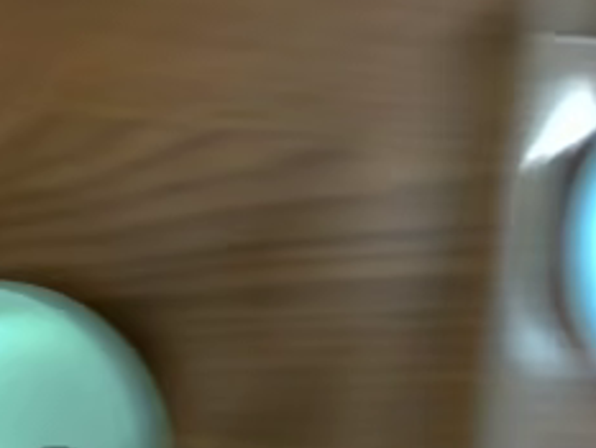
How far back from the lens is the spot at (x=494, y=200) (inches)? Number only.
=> 12.9
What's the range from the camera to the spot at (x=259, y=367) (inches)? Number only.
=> 13.1
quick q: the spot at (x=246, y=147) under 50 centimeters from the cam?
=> yes
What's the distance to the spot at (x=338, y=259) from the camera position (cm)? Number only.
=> 33.0
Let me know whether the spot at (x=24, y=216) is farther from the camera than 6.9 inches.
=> yes
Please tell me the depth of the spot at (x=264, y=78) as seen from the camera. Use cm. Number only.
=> 33.4
